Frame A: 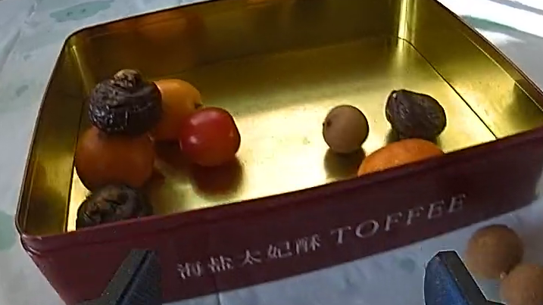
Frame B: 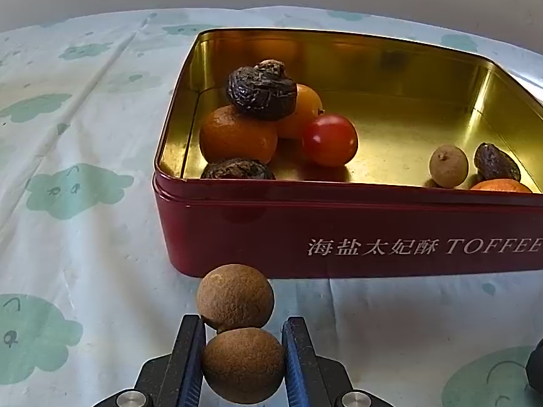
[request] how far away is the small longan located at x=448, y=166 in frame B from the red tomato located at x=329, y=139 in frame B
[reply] 7.0 centimetres
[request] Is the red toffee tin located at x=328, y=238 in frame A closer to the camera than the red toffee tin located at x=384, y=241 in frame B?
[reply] no
